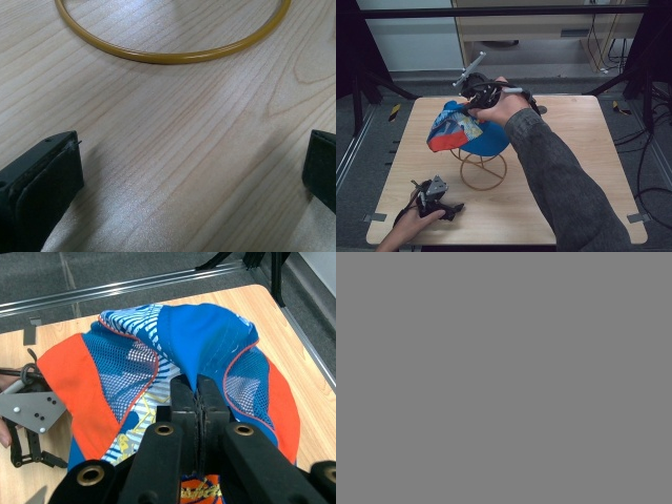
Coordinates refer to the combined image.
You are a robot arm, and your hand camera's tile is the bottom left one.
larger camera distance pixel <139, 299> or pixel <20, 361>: pixel <139, 299>
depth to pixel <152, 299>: 4.3 feet
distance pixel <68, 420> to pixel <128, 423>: 0.9 feet
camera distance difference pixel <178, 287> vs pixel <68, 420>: 3.2 feet
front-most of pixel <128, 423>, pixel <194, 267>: pixel <128, 423>
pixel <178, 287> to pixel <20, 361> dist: 3.7 feet
